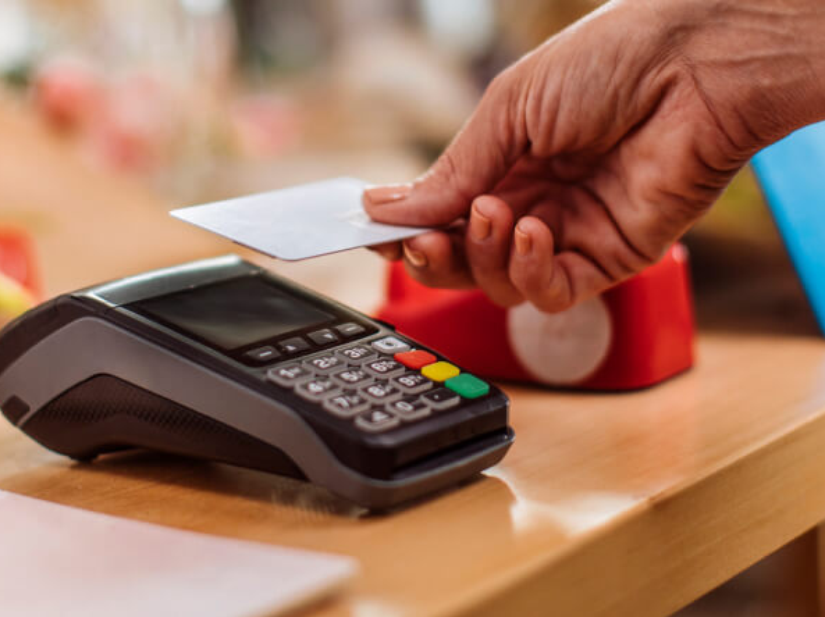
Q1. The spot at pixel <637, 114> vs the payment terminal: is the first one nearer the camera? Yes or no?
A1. No

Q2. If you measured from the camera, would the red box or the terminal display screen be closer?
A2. terminal display screen

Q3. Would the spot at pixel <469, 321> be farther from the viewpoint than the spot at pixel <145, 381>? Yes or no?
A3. Yes

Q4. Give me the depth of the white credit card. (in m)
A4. 0.510

